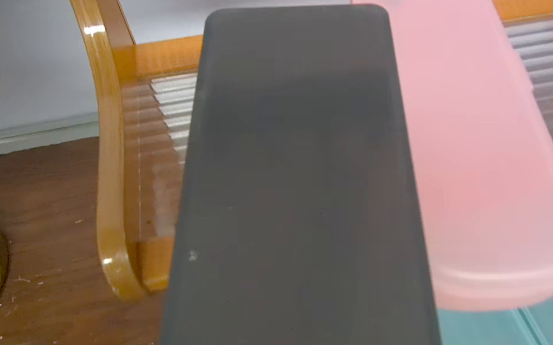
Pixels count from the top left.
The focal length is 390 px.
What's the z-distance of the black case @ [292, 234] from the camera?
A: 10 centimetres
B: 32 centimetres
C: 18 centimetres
A
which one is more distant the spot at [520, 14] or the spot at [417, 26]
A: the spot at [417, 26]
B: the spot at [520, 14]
B
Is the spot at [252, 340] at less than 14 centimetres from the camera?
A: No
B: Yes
B
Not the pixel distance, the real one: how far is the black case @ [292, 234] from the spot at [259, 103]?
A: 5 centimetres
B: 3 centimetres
A
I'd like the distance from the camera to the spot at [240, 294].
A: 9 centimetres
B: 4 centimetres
A
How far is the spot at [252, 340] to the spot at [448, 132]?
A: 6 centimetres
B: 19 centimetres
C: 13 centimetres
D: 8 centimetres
C
